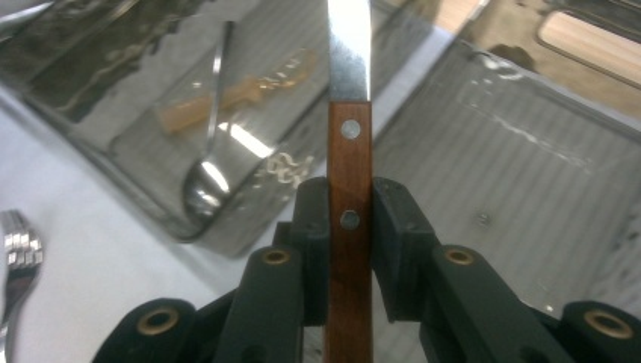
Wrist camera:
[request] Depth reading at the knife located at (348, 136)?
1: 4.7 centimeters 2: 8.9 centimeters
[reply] 2
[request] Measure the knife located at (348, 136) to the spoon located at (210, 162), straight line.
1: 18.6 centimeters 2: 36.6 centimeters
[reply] 1
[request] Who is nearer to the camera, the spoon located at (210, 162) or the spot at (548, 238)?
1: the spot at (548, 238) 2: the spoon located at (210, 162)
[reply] 1
